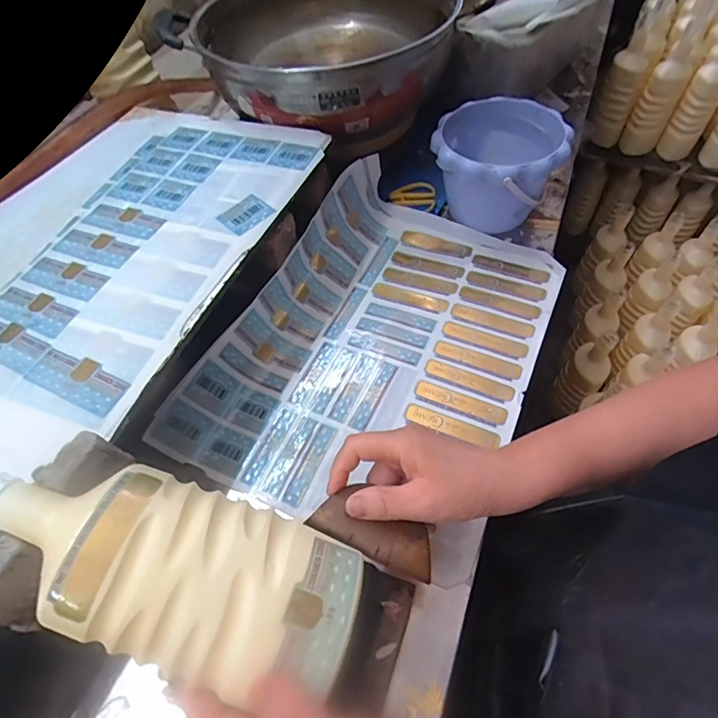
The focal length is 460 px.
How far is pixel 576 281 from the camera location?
47.25 inches

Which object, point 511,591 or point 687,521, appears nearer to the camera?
point 687,521

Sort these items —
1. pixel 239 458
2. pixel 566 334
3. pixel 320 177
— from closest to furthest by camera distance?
pixel 239 458, pixel 320 177, pixel 566 334

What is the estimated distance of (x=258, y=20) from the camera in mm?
695

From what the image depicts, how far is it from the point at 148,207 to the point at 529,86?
0.584 m

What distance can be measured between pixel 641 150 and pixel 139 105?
1.132 metres

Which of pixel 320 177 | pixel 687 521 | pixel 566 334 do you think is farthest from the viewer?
pixel 566 334

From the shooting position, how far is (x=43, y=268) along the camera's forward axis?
1.482 feet

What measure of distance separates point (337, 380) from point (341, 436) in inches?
2.65

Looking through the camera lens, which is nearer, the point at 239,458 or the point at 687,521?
the point at 687,521

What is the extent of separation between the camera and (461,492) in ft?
1.011

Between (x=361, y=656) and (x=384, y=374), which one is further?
(x=384, y=374)

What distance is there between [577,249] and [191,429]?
1.257 meters

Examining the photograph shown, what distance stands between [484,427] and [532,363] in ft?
0.314

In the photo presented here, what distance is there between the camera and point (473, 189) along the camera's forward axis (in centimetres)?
52.9

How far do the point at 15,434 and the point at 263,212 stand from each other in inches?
11.13

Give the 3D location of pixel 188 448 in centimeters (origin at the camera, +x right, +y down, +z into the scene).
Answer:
(-16.9, 9.0, 45.6)

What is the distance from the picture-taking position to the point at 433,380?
1.572ft

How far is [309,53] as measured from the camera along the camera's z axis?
620 millimetres

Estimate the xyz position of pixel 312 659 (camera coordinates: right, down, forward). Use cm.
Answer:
(-2.6, 16.9, 25.5)

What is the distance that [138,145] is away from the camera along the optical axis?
55.2 centimetres

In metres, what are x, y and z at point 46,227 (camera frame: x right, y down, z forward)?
(-0.329, -0.138, 0.486)

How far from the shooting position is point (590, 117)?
1132 mm
